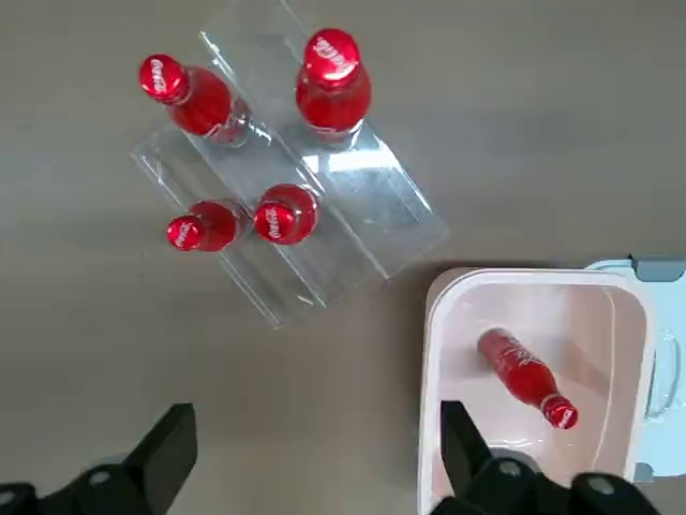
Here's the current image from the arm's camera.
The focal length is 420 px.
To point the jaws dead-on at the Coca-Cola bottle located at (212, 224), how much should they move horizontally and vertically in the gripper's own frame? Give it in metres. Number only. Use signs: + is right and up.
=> (-0.107, 0.060)
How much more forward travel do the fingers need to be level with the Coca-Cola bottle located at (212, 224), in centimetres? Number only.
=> 21.4
